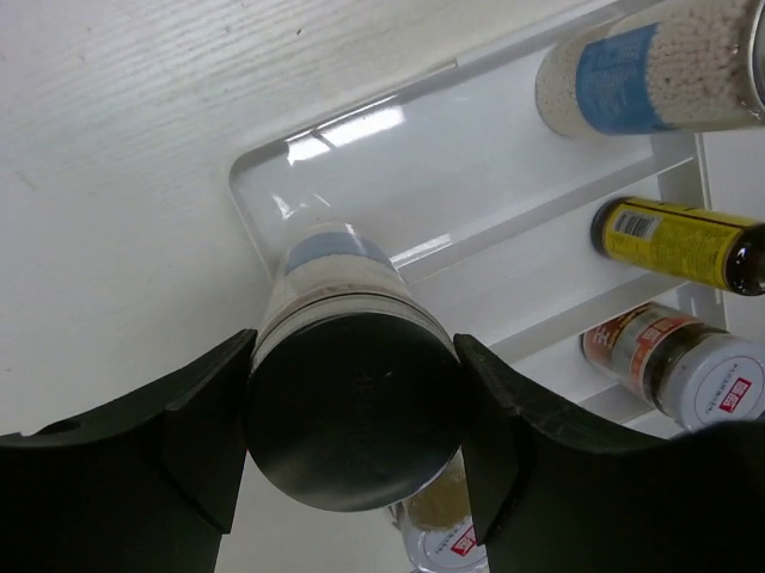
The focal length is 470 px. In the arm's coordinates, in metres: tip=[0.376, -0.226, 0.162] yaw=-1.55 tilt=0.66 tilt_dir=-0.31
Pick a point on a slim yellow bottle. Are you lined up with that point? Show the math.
Slim yellow bottle: pixel (715, 250)
Where the gripper would land if lowered vertically: (356, 343)
Gap right in the image ≈ 0.193 m
Gap up in the image ≈ 0.013 m
Image right, in the arm's axes = (cos(yaw), sin(yaw)) = (cos(-1.55), sin(-1.55)) = (0.021, -1.000)
Image up, in the arm's axes = (-sin(yaw), cos(yaw)) = (1.000, 0.021)
Move = gap right · image right + gap up · image up = 0.193 · (0.021, -1.000) + 0.013 · (1.000, 0.021) = (0.017, -0.193) m
New position = tip + move = (0.376, -0.226) + (0.017, -0.193) = (0.393, -0.419) m
Length of the move = √(0.017² + (-0.193)²) = 0.194 m
Lined up (within 0.02 m)? 0.194 ≥ 0.02, so no
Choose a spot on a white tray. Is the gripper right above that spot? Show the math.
White tray: pixel (447, 167)
Where the gripper would land if lowered vertically: (356, 343)
Gap right in the image ≈ 0.087 m
Gap up in the image ≈ 0.052 m
Image right, in the arm's axes = (cos(yaw), sin(yaw)) = (cos(-1.55), sin(-1.55)) = (0.021, -1.000)
Image up, in the arm's axes = (-sin(yaw), cos(yaw)) = (1.000, 0.021)
Move = gap right · image right + gap up · image up = 0.087 · (0.021, -1.000) + 0.052 · (1.000, 0.021) = (0.054, -0.086) m
New position = tip + move = (0.376, -0.226) + (0.054, -0.086) = (0.430, -0.312) m
Length of the move = √(0.054² + (-0.086)²) = 0.102 m
Lined up (within 0.02 m)? 0.102 ≥ 0.02, so no
